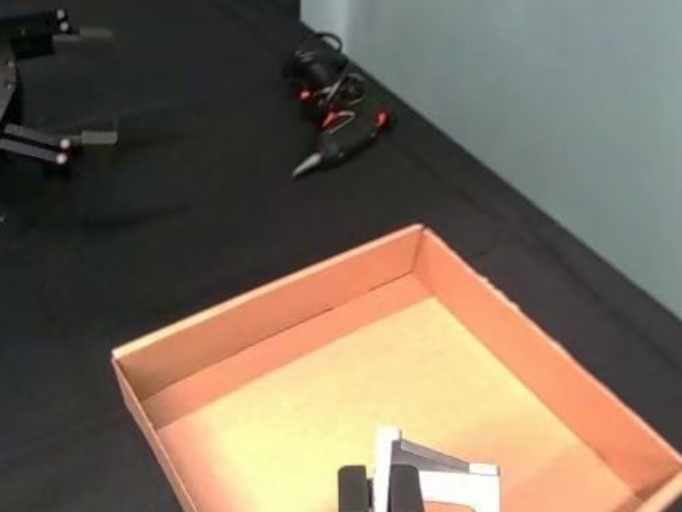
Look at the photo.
depth of point <553, 412>
A) 0.35 metres
B) 0.17 metres
A
what is distance of point <553, 135> to the camera
A) 0.79 metres
B) 0.49 metres
A
Please give distance of point <28, 414> from point <553, 135>.
A) 0.43 metres
B) 0.68 metres
B
In terms of depth, which comes first from the camera: point <69, 489> or point <450, 480>?
A) point <69, 489>
B) point <450, 480>
B
